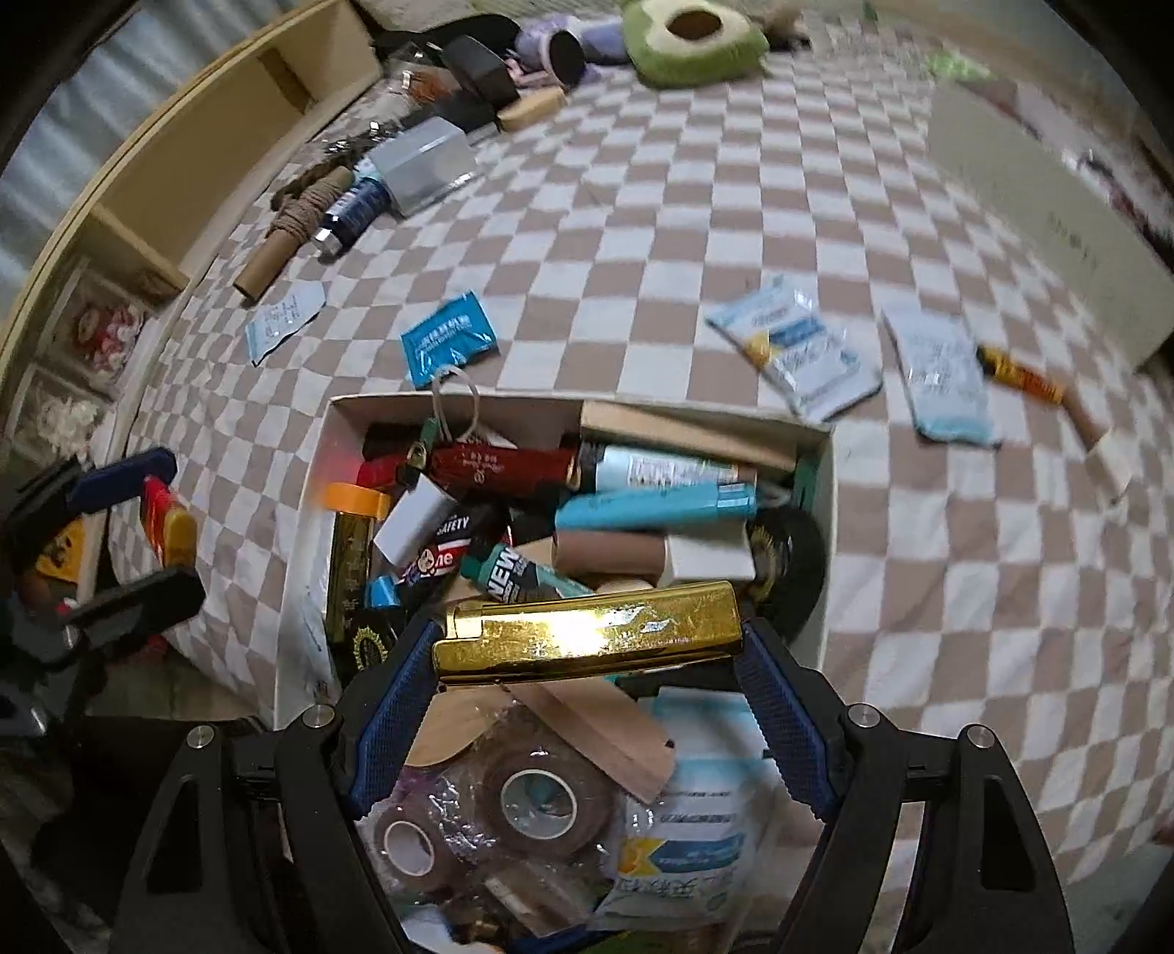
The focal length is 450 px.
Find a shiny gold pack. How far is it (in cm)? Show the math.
Pixel: (588, 632)
Endpoints: (583, 597), (589, 676)
Size in the image = sqrt((589 - 583)^2 + (676 - 597)^2) = 79 px
Physical size: about 1.9 cm
Depth = focal length * physical size / size in the image = 450 * 1.9 / 79 = 10.8 cm
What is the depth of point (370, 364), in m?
0.312
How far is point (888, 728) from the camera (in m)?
0.064
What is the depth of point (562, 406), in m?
0.202
